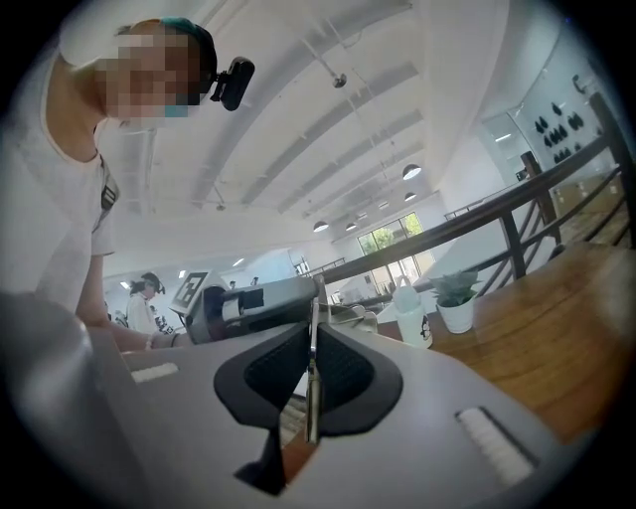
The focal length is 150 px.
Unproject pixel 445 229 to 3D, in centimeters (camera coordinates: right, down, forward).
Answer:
(53.2, -9.0, 49.8)

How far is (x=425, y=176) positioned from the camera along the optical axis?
177.77 inches

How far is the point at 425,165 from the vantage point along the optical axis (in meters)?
4.321

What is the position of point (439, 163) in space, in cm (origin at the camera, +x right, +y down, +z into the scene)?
(370.7, -261.3, 334.2)

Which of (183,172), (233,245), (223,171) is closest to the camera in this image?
(183,172)

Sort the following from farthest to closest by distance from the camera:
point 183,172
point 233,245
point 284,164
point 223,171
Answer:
point 233,245 → point 284,164 → point 223,171 → point 183,172

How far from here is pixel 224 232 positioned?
402.1 cm

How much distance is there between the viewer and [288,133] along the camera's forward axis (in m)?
2.590

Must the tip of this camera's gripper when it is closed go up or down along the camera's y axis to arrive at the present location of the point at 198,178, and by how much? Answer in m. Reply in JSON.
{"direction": "up", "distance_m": 1.596}

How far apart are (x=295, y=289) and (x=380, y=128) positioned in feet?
14.623

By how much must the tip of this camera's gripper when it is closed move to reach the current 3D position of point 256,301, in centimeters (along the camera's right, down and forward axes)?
(-5.1, -0.3, 3.4)

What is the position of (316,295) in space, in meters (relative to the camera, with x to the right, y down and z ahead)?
(0.001, 0.044, 0.147)

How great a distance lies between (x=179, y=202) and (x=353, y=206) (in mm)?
5708

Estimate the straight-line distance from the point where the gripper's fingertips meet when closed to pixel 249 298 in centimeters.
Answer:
7.1

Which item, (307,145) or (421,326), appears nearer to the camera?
(421,326)

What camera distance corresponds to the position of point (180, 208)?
2.879 m

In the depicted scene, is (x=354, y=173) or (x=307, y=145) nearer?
(x=307, y=145)

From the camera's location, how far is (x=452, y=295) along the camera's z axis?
288mm

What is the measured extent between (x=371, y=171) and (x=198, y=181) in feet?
16.010

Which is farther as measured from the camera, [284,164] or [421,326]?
[284,164]

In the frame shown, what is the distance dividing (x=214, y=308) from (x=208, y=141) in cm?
320.2

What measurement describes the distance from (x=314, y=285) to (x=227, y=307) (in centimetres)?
9.9

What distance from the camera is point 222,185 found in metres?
3.094

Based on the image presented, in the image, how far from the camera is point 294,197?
4.867 metres

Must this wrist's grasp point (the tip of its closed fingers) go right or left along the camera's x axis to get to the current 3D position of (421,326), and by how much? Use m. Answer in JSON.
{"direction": "right", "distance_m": 0.280}

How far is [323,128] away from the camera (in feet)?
8.650

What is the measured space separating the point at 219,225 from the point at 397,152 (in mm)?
5783
